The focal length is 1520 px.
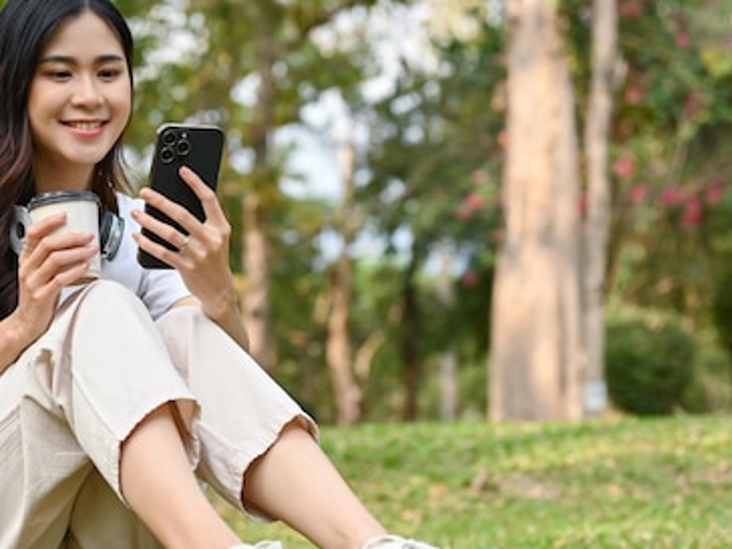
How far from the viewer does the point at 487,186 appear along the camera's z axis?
1858cm

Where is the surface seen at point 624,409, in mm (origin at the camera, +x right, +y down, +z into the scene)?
(3521, 1838, 20829)

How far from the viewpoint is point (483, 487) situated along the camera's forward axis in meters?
8.39

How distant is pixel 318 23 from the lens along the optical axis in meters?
17.8

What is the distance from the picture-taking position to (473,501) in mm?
8064

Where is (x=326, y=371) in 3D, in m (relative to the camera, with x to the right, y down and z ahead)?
(-0.88, 2.16, 34.00)

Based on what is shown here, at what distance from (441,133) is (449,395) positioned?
36.2ft

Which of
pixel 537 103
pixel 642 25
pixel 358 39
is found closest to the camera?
pixel 537 103

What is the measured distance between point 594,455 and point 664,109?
1067 cm

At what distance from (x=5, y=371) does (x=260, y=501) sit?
0.68 metres

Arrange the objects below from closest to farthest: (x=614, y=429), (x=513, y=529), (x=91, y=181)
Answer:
(x=91, y=181) → (x=513, y=529) → (x=614, y=429)

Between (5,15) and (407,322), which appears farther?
(407,322)

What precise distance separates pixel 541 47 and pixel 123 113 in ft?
29.6

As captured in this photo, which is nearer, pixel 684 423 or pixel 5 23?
pixel 5 23

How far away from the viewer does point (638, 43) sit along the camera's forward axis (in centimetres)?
1820

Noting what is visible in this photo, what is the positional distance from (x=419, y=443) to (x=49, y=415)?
21.0 feet

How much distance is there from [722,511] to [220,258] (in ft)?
13.7

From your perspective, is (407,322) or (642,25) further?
(407,322)

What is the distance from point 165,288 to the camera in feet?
12.9

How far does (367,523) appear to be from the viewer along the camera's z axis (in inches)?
127

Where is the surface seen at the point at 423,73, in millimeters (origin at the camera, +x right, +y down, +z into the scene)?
(921, -3238, 24699)

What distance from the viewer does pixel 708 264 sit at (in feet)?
79.0

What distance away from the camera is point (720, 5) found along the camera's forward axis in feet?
62.1
